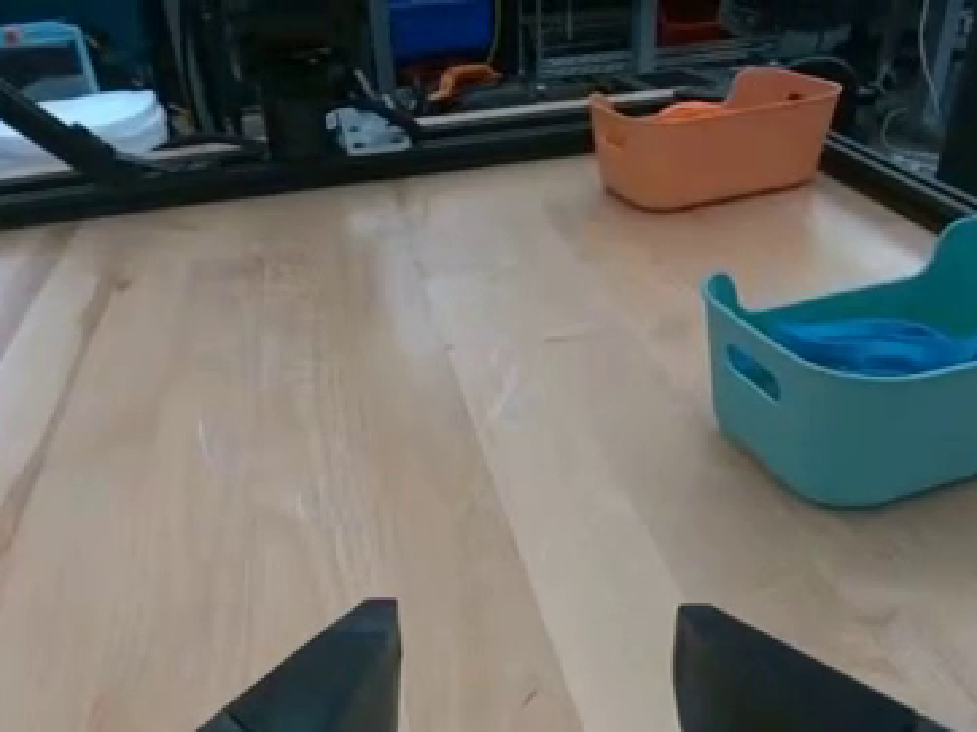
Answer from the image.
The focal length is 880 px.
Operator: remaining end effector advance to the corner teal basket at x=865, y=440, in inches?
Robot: 7.0 in
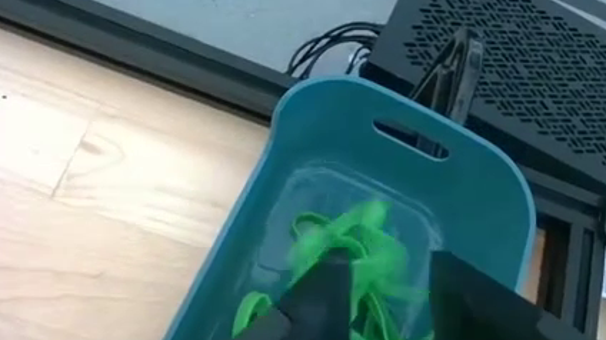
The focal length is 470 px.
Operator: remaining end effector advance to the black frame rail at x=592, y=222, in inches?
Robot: 4.3 in
